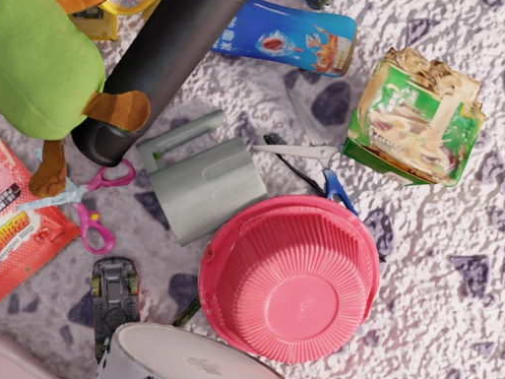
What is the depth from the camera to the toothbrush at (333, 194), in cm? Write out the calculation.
Edges: (264, 135), (385, 255)
Physical size parallel to the image plane ≈ 18.3 cm
Size in the image = sqrt((385 - 264)^2 + (255 - 135)^2) = 170 px
Focal length ≈ 900 px
Distance = focal length * physical size / size in the image = 900 * 18.3 / 170 = 96.9 cm
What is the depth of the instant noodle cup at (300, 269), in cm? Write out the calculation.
Edges: (197, 280), (379, 278)
Physical size parallel to the image plane ≈ 18.4 cm
Size in the image = sqrt((379 - 197)^2 + (280 - 278)^2) = 182 px
Distance = focal length * physical size / size in the image = 900 * 18.4 / 182 = 91.0 cm
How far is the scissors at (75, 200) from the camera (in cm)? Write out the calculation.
Edges: (18, 209), (135, 172)
Physical size parallel to the image plane ≈ 12.9 cm
Size in the image = sqrt((135 - 18)^2 + (209 - 172)^2) = 123 px
Distance = focal length * physical size / size in the image = 900 * 12.9 / 123 = 94.4 cm
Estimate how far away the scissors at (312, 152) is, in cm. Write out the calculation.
Edges: (258, 146), (357, 216)
Physical size parallel to the image plane ≈ 12.9 cm
Size in the image = sqrt((357 - 258)^2 + (216 - 146)^2) = 121 px
Distance = focal length * physical size / size in the image = 900 * 12.9 / 121 = 96.0 cm
